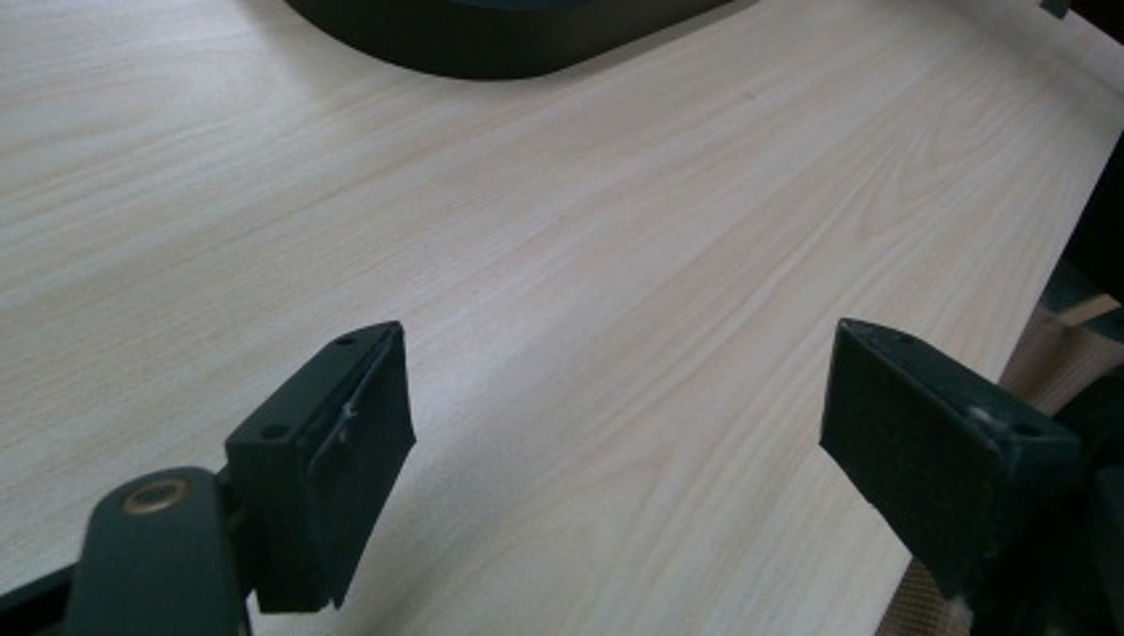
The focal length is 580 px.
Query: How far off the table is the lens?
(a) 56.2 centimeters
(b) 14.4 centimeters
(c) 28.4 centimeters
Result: b
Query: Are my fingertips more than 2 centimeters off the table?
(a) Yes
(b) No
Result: a
